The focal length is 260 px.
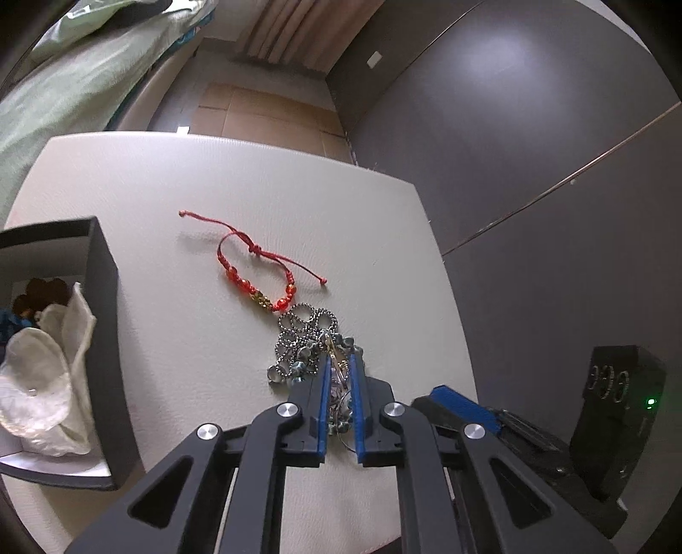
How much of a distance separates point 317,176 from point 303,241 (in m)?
0.082

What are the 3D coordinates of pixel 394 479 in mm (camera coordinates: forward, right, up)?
(164, 42, -146)

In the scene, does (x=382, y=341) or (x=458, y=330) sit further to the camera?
(x=458, y=330)

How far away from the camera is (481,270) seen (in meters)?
0.588

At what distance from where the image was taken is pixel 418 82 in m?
0.694

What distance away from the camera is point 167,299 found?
135mm

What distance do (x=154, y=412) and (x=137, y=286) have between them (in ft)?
0.250

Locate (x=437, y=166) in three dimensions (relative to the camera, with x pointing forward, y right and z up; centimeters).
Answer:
(68.1, 29.1, 37.5)

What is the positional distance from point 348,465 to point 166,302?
16.1 centimetres

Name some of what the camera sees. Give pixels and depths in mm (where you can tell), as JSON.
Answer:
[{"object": "gold butterfly pendant", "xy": [337, 369]}, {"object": "white table", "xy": [213, 179], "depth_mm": 178}, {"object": "red cord bracelet", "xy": [260, 277]}, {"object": "open black box", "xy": [102, 341]}]

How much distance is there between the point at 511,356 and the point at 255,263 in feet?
1.958

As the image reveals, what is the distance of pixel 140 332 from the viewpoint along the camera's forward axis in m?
0.119

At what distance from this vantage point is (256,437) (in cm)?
6.4

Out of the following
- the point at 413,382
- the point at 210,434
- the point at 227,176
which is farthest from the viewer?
the point at 413,382

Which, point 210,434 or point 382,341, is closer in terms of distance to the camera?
point 210,434

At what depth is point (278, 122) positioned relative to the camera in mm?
910

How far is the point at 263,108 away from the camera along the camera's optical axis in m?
0.901

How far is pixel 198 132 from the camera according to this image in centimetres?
70.0
